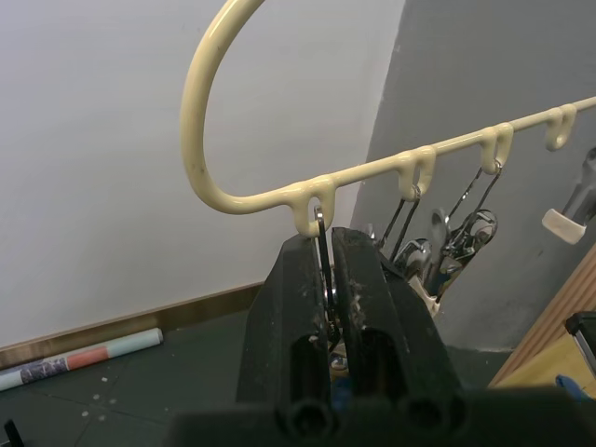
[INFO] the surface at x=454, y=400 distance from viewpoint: 0.05 meters
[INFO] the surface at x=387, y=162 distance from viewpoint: 0.12 meters
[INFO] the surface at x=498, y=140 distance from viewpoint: 0.14 meters
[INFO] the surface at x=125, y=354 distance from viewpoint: 0.99 meters
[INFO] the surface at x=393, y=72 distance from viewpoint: 0.87 meters
